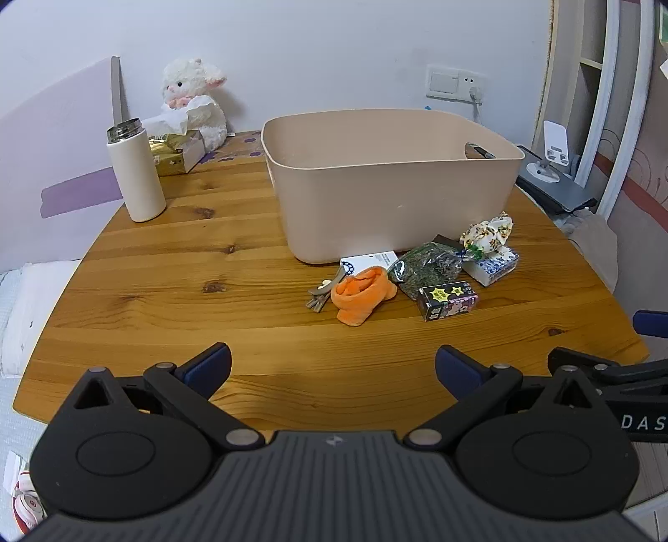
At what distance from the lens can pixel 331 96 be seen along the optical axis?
681 millimetres

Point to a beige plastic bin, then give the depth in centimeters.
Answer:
[393, 188], 27.1 centimeters

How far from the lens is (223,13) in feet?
1.627

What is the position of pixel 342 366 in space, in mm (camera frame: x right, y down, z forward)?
(6, 78, 244)

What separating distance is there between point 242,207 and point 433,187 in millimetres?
273

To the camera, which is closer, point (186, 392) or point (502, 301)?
point (186, 392)

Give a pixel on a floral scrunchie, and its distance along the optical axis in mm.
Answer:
(489, 234), 284 mm

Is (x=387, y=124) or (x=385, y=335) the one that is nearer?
(x=385, y=335)

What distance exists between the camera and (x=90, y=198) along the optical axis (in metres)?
0.632

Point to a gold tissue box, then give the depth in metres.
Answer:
(175, 152), 0.509 metres

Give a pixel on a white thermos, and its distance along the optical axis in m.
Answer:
[136,175], 0.362 m

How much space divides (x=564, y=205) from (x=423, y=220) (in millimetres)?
497

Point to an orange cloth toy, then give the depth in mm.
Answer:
(359, 294), 265 mm

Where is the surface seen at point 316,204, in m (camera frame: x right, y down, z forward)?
(-0.016, -0.058, 0.269)

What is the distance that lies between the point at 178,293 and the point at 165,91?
0.509 meters

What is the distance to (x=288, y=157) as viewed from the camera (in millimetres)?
421

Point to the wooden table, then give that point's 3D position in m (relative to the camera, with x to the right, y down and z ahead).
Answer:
(167,292), at (-0.182, 0.024, 0.303)

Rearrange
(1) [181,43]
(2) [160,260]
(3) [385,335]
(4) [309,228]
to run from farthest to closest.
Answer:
(1) [181,43] > (2) [160,260] > (4) [309,228] > (3) [385,335]

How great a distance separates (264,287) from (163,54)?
2.232 ft

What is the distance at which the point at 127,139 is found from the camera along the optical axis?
324 mm

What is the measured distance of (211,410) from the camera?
7.0cm

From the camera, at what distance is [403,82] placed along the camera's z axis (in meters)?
0.667

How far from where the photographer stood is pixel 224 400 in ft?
0.712
